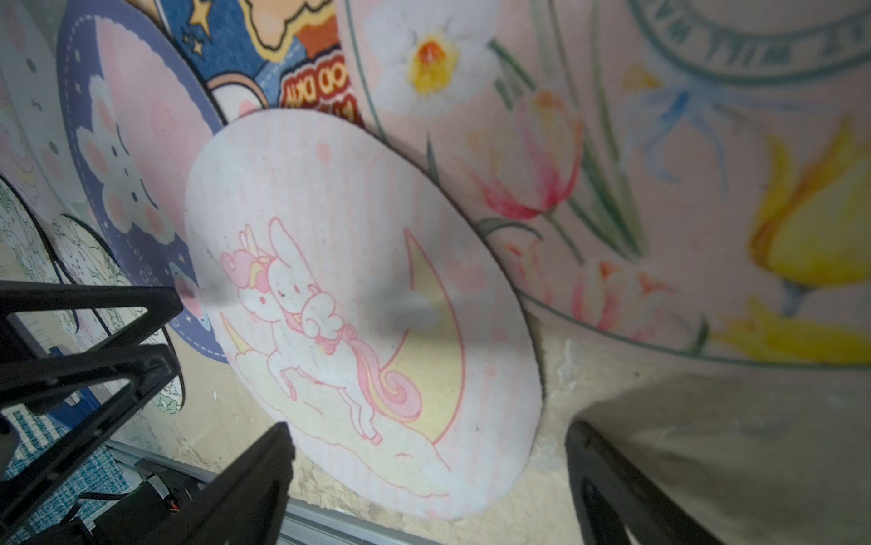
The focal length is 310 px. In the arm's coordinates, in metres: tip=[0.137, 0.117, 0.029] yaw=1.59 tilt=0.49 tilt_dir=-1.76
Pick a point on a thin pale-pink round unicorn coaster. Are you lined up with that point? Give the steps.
Thin pale-pink round unicorn coaster: pixel (361, 305)
Going straight down, the gripper lands at: (458, 398)
Offset right in the image: about -0.041 m
Offset up in the image: about 0.027 m
Image right, in the arm's axes = (cos(yaw), sin(yaw)) = (cos(1.59), sin(1.59)) = (-0.019, 1.000)
Image up, in the arm's axes = (-sin(yaw), cos(yaw)) = (-1.000, -0.019)
Move = offset right * image right + offset up * image up = -0.041 * (-0.019, 1.000) + 0.027 * (-1.000, -0.019) = (-0.026, -0.042) m
Target = tip + move = (0.137, 0.117) + (-0.026, -0.042) = (0.111, 0.075) m
Length of the move = sqrt((-0.026)^2 + (-0.042)^2) = 0.049 m
Lined up (within 0.02 m)? 0.049 >= 0.02, so no
